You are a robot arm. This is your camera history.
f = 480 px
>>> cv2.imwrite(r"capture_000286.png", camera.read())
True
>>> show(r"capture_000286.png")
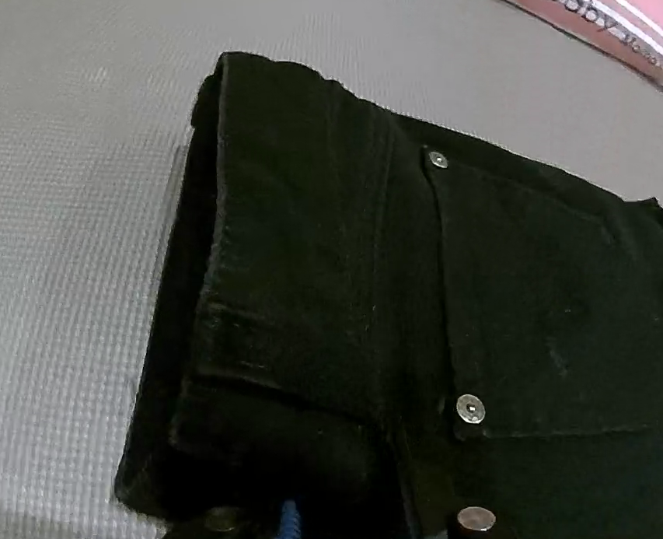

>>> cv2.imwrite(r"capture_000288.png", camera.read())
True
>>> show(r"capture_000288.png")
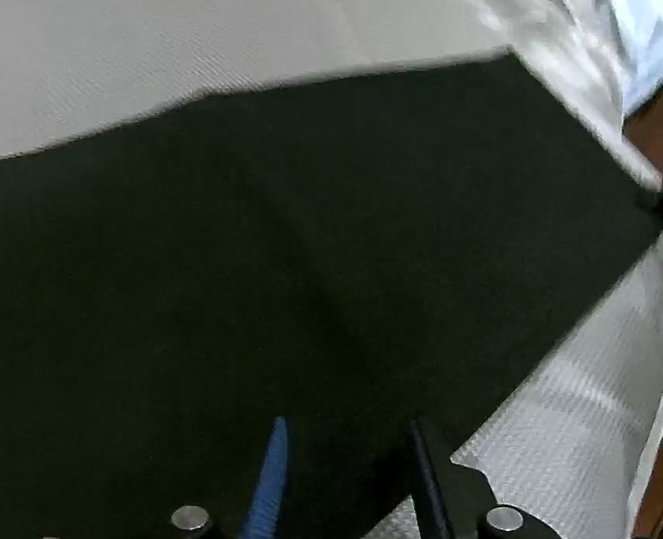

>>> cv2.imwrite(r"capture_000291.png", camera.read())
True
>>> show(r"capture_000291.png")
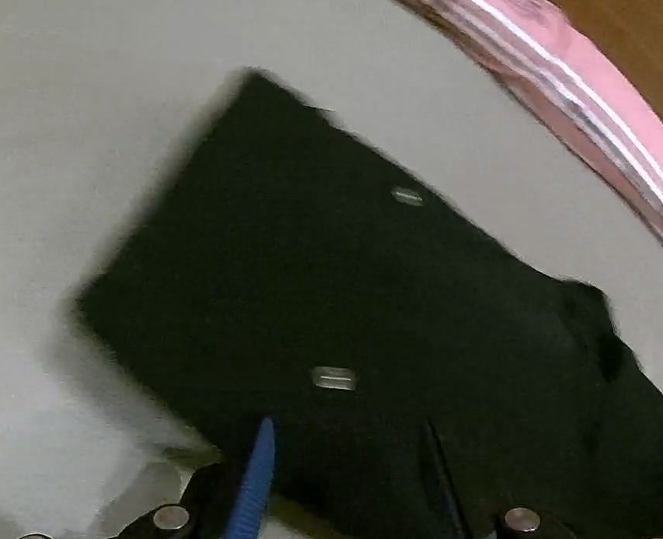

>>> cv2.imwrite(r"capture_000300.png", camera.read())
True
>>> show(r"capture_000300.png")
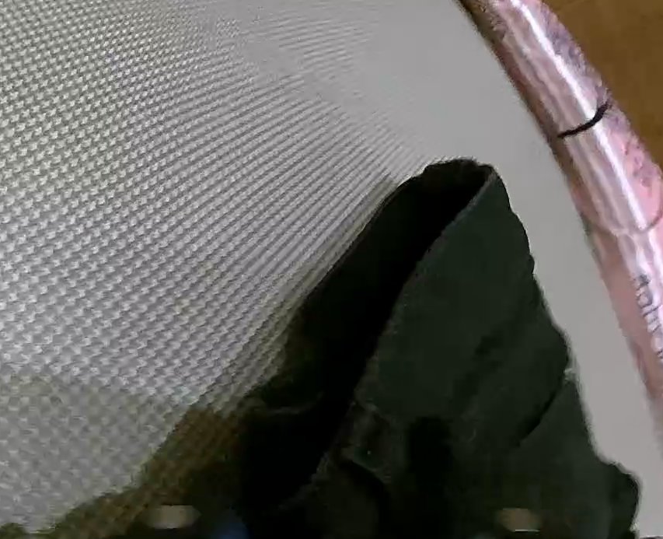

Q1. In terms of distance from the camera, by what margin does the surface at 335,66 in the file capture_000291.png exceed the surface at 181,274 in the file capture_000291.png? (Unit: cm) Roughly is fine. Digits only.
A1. 18

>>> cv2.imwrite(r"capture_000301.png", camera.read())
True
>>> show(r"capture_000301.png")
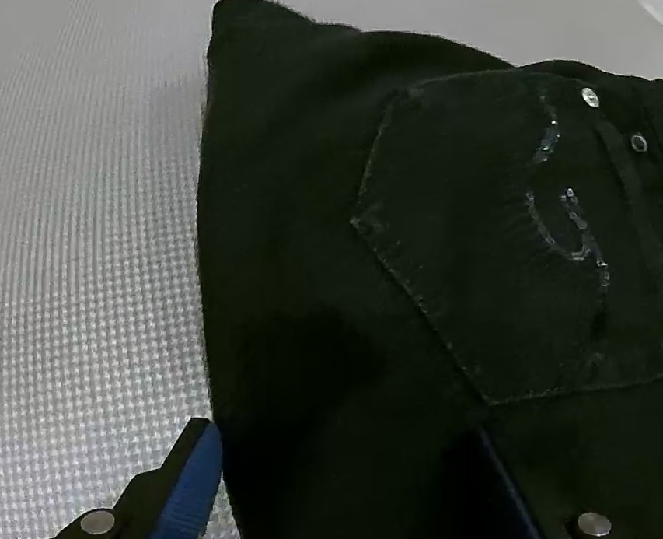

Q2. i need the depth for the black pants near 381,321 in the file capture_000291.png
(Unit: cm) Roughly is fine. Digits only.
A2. 21

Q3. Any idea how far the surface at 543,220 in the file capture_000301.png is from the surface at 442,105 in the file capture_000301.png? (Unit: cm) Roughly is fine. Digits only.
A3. 5

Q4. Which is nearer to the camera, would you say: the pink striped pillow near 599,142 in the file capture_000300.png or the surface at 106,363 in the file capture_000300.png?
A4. surface at 106,363 in the file capture_000300.png

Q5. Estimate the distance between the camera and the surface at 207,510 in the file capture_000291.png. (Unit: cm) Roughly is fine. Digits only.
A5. 7

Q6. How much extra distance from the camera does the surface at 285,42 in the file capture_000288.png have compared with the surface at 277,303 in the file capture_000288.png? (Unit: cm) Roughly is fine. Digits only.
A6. 11

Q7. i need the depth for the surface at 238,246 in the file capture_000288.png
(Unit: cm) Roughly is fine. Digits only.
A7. 19

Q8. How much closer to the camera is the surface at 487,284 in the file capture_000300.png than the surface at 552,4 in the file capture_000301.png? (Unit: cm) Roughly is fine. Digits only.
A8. 22

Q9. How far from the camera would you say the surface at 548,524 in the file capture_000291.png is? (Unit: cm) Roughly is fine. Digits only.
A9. 7

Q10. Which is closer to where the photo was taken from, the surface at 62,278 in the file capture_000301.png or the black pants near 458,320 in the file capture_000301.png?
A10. black pants near 458,320 in the file capture_000301.png

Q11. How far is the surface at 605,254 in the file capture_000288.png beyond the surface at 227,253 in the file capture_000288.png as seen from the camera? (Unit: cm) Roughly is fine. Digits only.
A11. 7

